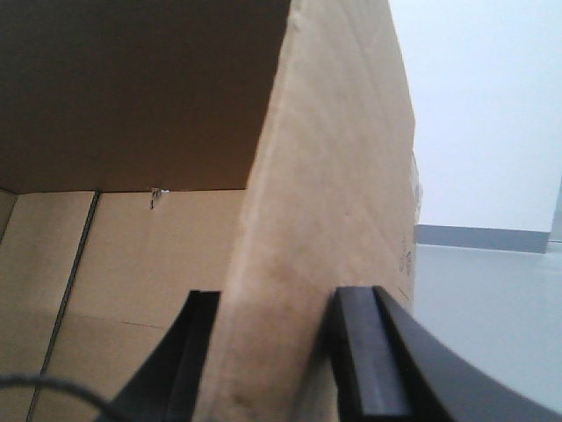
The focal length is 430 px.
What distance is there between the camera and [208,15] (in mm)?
193

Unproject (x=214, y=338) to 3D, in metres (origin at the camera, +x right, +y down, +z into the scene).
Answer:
(-0.012, 0.025, 0.077)

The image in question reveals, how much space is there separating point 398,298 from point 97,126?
22.9 cm

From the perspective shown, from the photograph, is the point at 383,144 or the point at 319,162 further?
the point at 383,144

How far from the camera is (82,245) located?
423 millimetres

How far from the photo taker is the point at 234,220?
1.372 feet

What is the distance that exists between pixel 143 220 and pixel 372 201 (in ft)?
0.977

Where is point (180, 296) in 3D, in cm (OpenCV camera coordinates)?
(-8.4, 8.3, 36.2)

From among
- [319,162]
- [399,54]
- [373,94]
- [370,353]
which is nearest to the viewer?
[370,353]

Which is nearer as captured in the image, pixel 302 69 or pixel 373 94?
pixel 302 69

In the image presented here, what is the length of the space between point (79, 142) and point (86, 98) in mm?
94

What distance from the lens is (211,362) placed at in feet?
0.246

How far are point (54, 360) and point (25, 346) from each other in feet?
0.180

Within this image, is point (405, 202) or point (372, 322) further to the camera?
point (405, 202)

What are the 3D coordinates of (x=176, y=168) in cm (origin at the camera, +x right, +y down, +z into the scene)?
(-8.3, -2.2, 34.7)

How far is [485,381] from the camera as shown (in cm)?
6.9

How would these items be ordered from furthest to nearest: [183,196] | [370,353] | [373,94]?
[183,196] → [373,94] → [370,353]

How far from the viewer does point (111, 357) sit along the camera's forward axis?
360 millimetres

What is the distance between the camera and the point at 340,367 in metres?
0.093

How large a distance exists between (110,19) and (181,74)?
42mm

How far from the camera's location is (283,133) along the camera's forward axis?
0.092 meters

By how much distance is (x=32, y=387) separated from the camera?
383mm

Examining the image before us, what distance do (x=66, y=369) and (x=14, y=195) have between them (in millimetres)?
201
